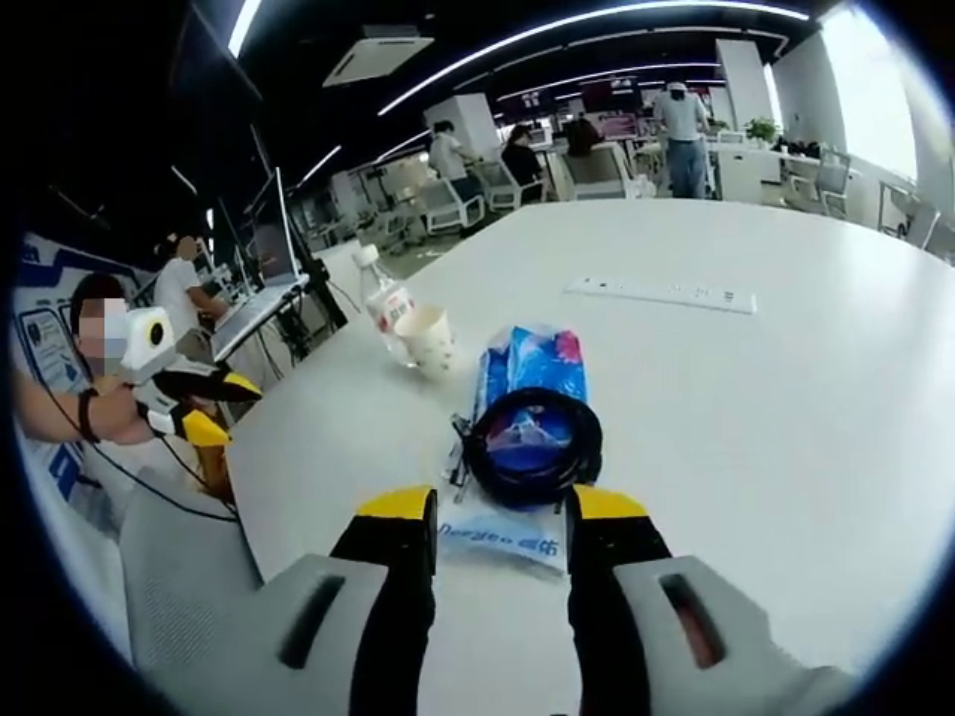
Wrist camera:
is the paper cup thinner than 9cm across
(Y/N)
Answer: Y
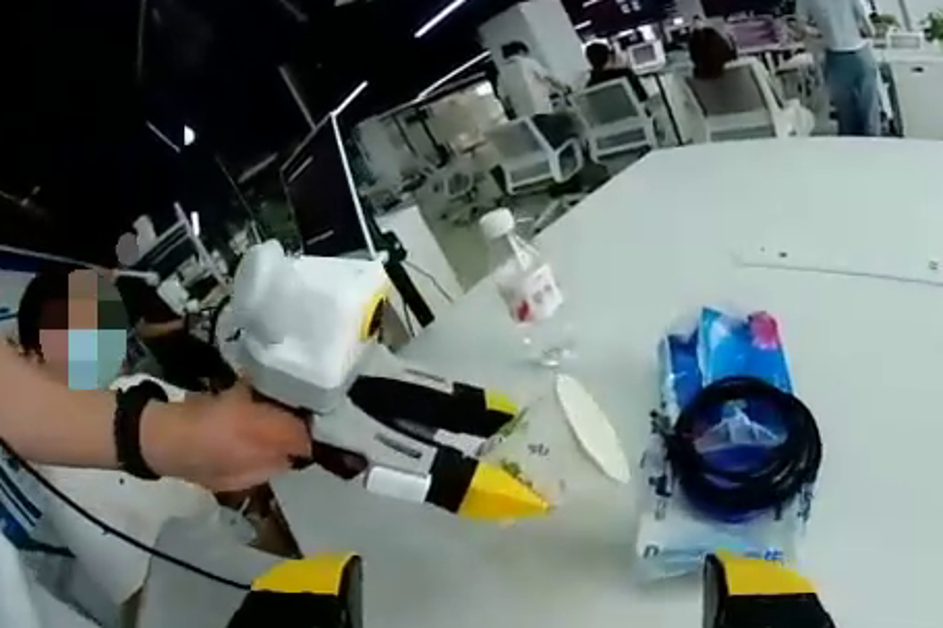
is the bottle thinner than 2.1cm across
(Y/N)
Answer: N
